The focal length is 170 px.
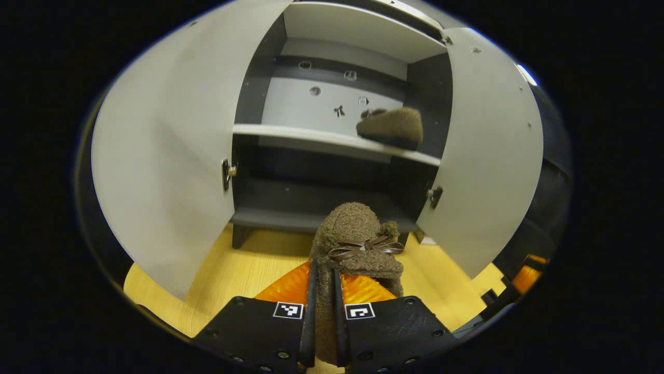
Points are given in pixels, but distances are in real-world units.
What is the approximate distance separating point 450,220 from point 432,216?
5.7cm

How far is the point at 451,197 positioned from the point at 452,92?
0.29 metres

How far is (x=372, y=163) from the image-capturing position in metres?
0.59

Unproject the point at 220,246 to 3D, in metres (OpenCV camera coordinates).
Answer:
(-0.276, 0.161, 0.326)

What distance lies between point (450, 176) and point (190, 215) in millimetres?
462

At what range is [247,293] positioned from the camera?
0.24 m

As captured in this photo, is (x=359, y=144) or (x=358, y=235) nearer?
(x=358, y=235)

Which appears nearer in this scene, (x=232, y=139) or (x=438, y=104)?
(x=232, y=139)

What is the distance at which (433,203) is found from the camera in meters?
0.34

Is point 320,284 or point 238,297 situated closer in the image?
point 238,297

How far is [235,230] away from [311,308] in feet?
1.11

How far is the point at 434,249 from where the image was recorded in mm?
449

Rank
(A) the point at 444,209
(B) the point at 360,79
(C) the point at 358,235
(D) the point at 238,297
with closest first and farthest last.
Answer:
(D) the point at 238,297 < (C) the point at 358,235 < (A) the point at 444,209 < (B) the point at 360,79

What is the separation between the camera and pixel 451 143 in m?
0.29

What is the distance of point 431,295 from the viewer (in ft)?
0.90

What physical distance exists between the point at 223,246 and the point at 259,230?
12.1 cm

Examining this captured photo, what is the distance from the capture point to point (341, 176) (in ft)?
1.96

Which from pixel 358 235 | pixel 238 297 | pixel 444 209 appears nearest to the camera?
pixel 238 297

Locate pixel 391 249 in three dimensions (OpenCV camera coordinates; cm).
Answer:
(5.3, 6.0, 13.2)

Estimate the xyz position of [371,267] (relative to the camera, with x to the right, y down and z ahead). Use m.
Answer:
(0.031, 0.067, 0.113)

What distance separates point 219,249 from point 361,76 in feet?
2.37

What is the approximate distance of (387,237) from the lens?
14.9cm

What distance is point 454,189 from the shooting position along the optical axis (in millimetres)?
283
